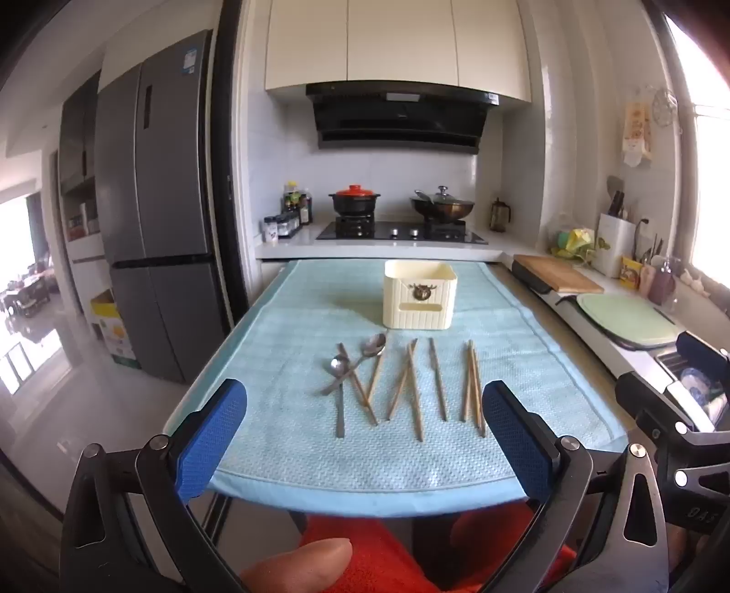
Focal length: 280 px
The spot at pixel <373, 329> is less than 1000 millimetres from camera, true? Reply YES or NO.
YES.
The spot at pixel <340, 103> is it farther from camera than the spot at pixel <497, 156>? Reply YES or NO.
NO.
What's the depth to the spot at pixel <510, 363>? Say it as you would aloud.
Five hundred fourteen millimetres.
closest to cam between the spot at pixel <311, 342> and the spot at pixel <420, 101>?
The spot at pixel <311, 342>.
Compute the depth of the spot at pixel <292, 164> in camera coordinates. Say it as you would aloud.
One thousand four hundred seventy-nine millimetres.
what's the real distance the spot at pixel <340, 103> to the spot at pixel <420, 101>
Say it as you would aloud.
Three hundred ninety-seven millimetres.
